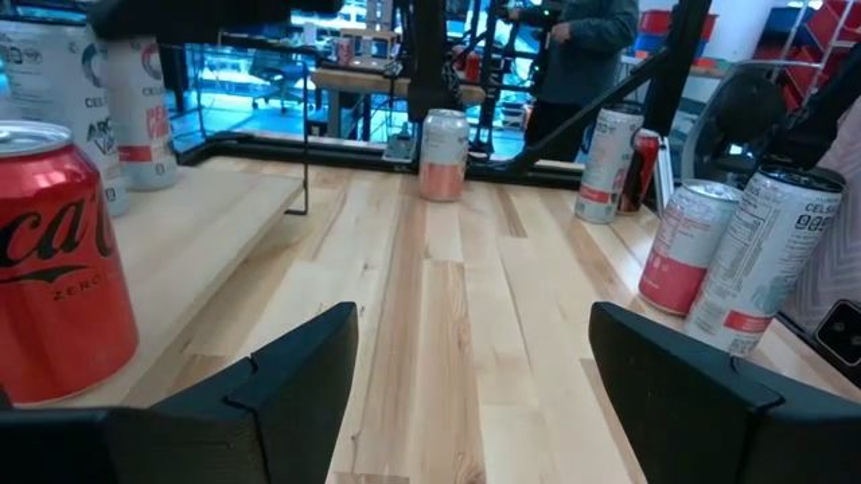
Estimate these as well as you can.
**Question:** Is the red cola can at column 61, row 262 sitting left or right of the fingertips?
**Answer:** Left

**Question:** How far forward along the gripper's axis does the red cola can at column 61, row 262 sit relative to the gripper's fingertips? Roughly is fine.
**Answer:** ~84 mm

